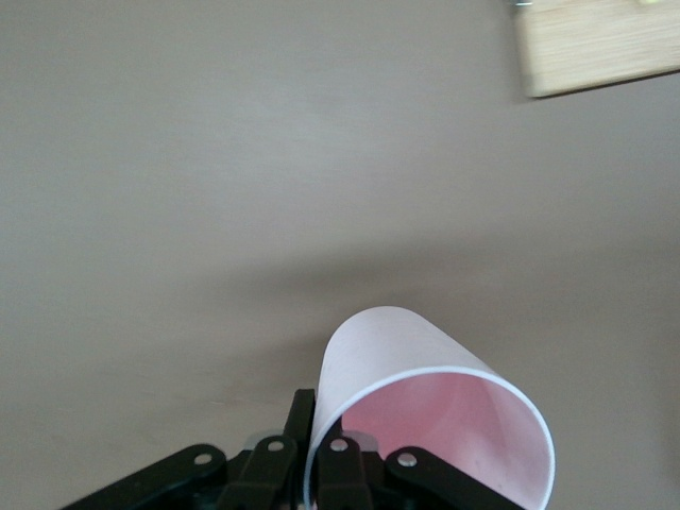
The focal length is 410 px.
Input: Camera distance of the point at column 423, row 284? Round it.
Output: 0.32 m, roughly.
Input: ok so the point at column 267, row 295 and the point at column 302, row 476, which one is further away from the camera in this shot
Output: the point at column 267, row 295
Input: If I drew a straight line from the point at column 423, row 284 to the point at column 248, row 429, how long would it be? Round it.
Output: It comes to 0.19 m.
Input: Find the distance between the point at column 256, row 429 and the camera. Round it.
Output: Looks like 0.34 m.
